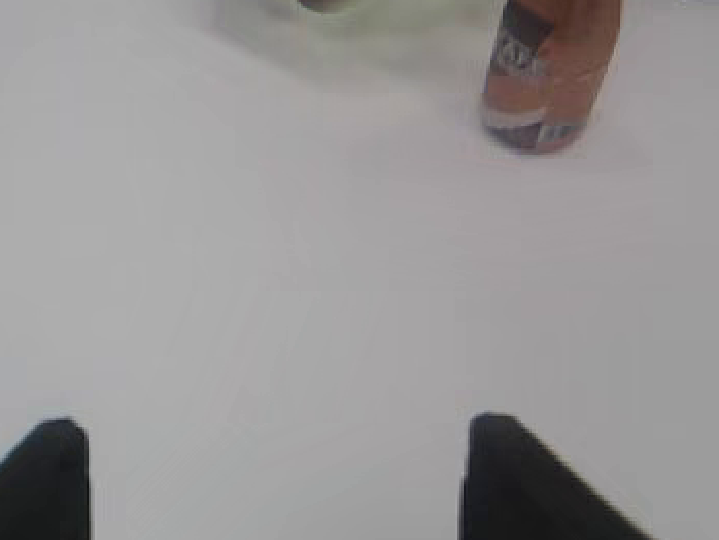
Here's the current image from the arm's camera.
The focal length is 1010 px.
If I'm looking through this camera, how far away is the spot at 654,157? 0.545 meters
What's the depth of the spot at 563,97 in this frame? 0.504 meters
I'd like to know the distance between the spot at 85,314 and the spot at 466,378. 0.172 meters
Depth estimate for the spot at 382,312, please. 0.468 meters
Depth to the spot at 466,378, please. 0.450 meters
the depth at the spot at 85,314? 0.452 meters
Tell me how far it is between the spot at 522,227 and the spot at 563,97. 0.066 meters
